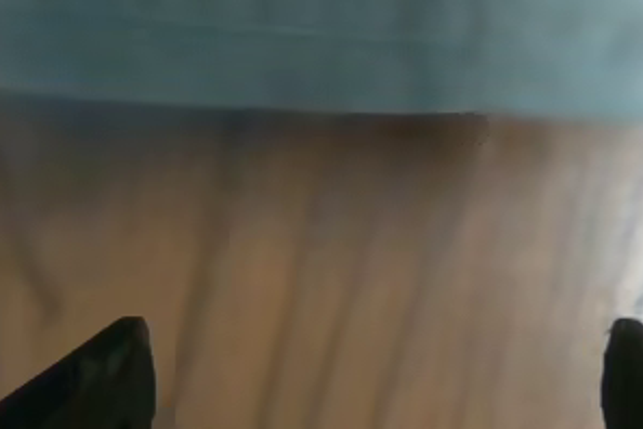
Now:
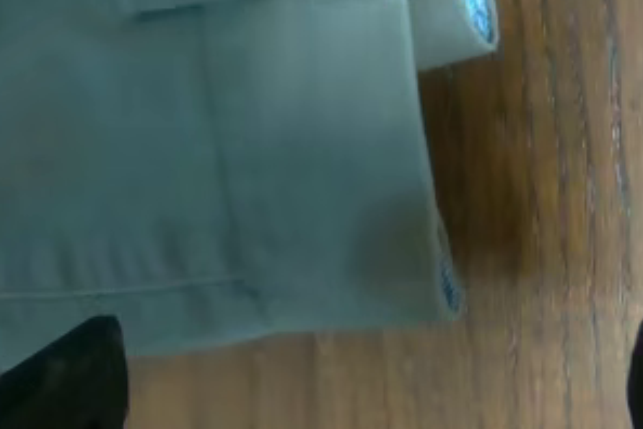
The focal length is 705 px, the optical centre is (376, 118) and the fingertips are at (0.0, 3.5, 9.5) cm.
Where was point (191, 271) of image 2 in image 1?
[423, 27]
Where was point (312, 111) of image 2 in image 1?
out of view
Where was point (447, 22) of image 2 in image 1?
out of view
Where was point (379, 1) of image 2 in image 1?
out of view
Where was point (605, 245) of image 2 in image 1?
out of view
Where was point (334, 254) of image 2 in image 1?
[590, 36]
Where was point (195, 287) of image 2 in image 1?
[418, 44]
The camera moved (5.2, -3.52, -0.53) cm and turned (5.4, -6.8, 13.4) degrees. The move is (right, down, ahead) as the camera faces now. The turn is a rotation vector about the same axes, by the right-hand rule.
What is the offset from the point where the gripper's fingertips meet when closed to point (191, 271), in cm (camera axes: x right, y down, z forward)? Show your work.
In image 1: (423, 27)
Lens distortion: small
Without the rotation = (423, 27) rotated by (-5.4, 6.8, -13.4) degrees = (492, 74)
Shift in x = 492 - 191 = 301 px
Pixels from centre = 492 - 376 = 116 px
Depth = (focal length * move right - pixels from centre * move ahead) / shift = (705 * 5.2 - 116 * (-0.53)) / 301 = (3666 - (-61.48)) / 301 = 3727.48 / 301 = 12.4 cm
Right of the camera = (x - centre x) * depth / focal length = (191 - 376) * 12.4 / 705 = -3.3 cm
Down from the camera = (y - centre y) * depth / focal length = (271 - 118) * 12.4 / 705 = 2.7 cm
Offset = (right, down, depth) - fingertips = (-3.3, 2.7, 12.4) - (0.0, 3.5, 9.5) = (-3.3, -0.8, 2.9) cm
Would the fingertips close on that exact spot? no
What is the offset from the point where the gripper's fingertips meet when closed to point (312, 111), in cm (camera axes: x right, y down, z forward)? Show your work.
In image 1: out of view, so can't triangulate
Depth ≈ 11.3 cm
Right of the camera = (x - centre x) * depth / focal length = (312 - 376) * 11.3 / 705 = -1.0 cm
Down from the camera = (y - centre y) * depth / focal length = (111 - 118) * 11.3 / 705 = -0.1 cm
Offset = (right, down, depth) - fingertips = (-1.0, -0.1, 11.3) - (0.0, 3.5, 9.5) = (-1.0, -3.6, 1.8) cm
Would the fingertips close on that exact spot? no
